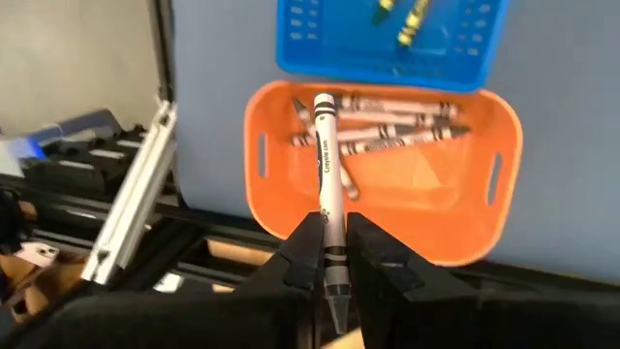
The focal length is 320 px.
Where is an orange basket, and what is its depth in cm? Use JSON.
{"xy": [504, 166], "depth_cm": 17.2}
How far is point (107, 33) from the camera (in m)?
1.229
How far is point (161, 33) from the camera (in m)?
0.251
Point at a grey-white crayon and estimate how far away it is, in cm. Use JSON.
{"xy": [327, 154], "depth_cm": 11.7}
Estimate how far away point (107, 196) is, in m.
0.332
